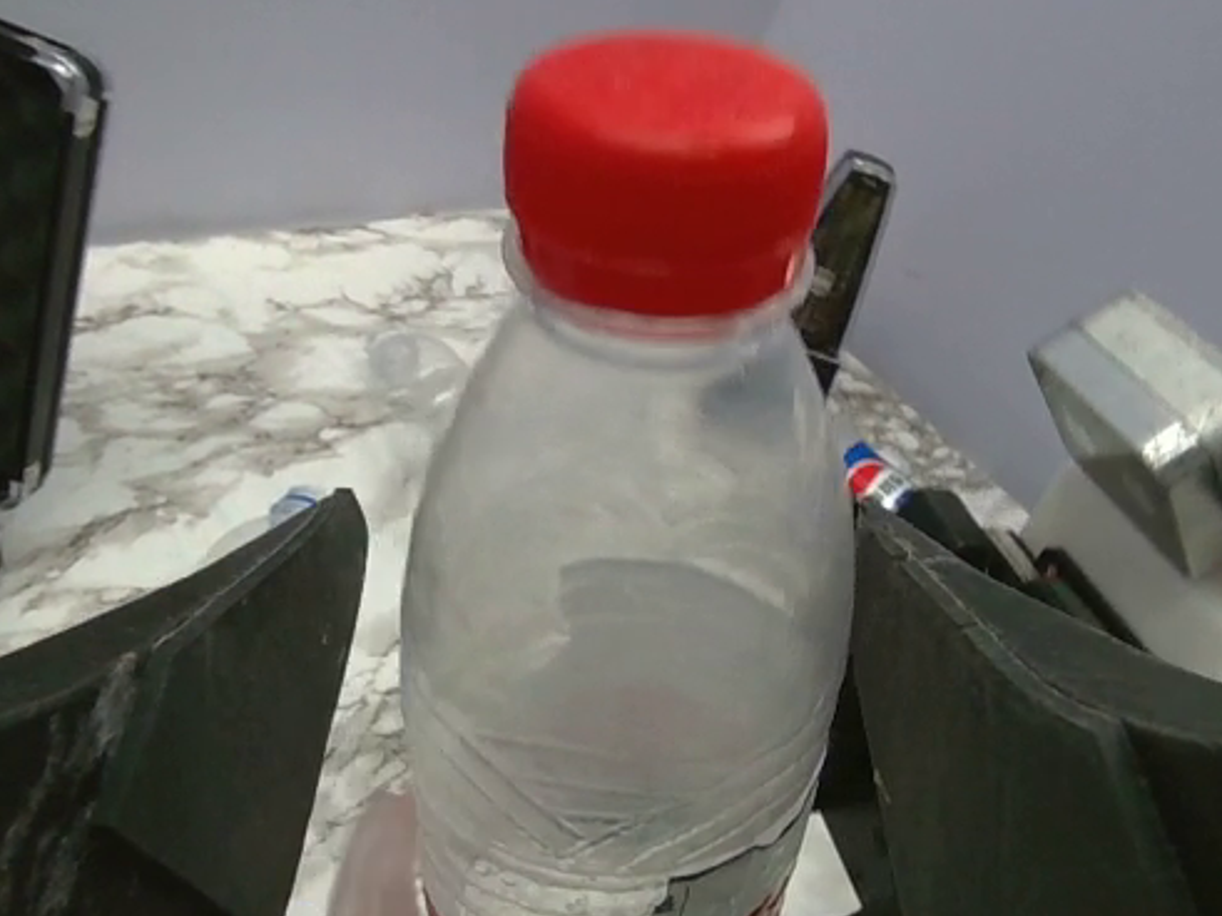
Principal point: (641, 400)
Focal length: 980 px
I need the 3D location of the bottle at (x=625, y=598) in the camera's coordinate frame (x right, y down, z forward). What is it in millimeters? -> -2, 21, 105
